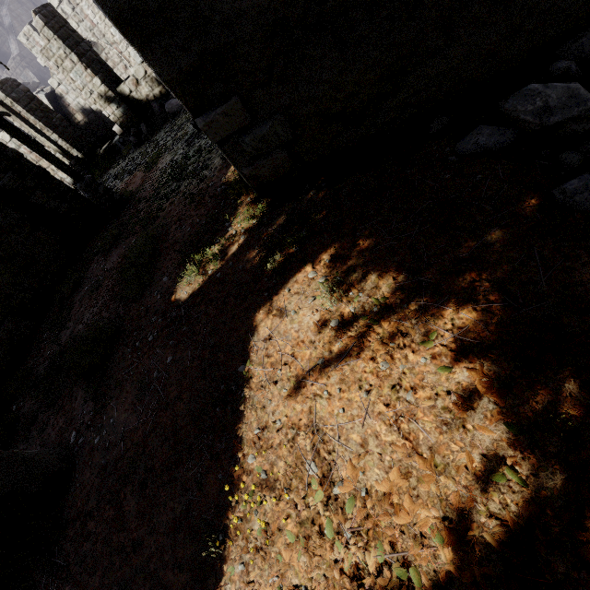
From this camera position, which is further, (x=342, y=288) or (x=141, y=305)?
(x=141, y=305)

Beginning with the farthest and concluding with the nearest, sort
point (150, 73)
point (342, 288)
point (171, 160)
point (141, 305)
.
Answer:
1. point (150, 73)
2. point (171, 160)
3. point (141, 305)
4. point (342, 288)

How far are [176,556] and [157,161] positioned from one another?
11441 mm

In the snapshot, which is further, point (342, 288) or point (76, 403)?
point (76, 403)

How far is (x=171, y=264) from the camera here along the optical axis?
18.9 ft

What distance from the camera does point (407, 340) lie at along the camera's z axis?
2.54m

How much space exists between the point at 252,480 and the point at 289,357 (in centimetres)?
116

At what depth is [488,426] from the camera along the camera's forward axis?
1.96m

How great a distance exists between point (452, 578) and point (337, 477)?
0.85 m

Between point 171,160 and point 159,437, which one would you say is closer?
point 159,437

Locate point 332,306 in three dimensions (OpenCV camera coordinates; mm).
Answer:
(391, 121, 3088)

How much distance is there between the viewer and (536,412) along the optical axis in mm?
1870

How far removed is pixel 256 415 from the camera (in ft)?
9.63

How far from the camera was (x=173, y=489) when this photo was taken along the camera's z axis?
9.95ft

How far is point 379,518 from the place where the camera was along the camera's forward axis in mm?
1988

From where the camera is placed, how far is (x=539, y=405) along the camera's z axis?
188cm

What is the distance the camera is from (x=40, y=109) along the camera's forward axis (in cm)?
1517

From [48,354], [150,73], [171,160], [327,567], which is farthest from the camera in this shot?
[150,73]

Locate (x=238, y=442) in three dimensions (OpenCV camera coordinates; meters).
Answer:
(-0.55, 1.45, 2.88)

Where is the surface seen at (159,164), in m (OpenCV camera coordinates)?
(-4.78, -4.58, 10.36)

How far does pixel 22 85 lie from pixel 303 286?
2047 cm

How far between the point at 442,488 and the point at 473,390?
68 cm

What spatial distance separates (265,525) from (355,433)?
978 millimetres
